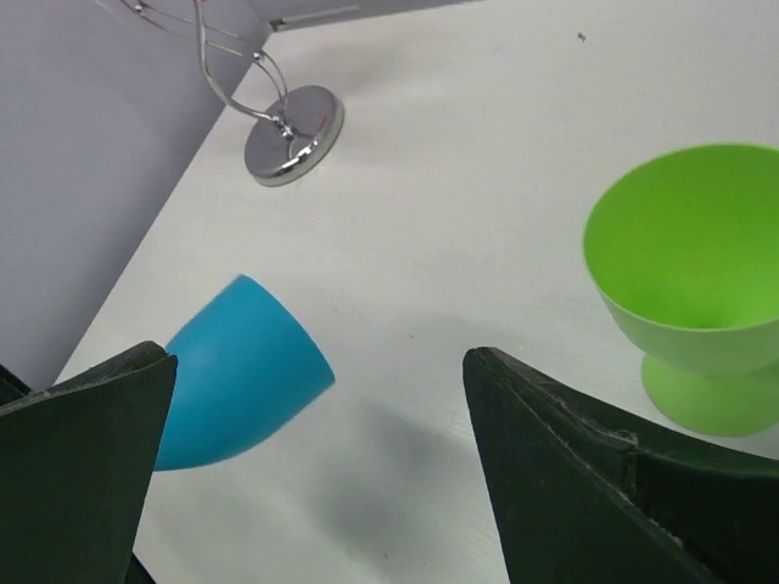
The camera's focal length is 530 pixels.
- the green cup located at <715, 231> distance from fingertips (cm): 19.9
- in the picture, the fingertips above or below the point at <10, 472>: above
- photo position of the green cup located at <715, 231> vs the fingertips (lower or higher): higher
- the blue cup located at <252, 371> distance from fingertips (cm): 12.8
